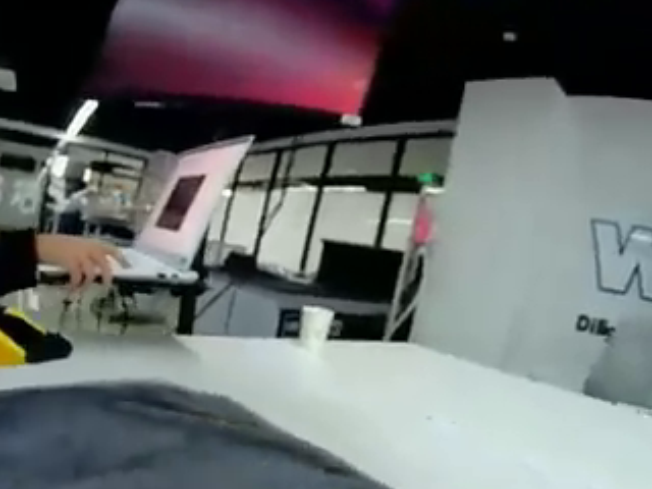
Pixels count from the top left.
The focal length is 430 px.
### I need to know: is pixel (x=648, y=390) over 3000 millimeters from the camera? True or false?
False

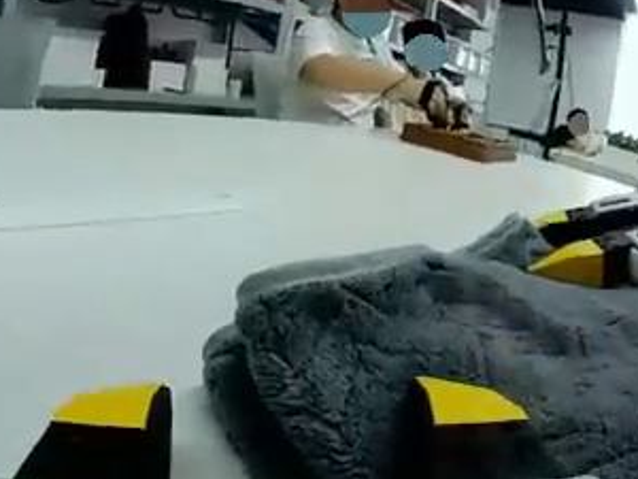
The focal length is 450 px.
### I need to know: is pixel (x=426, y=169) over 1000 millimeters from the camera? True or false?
False

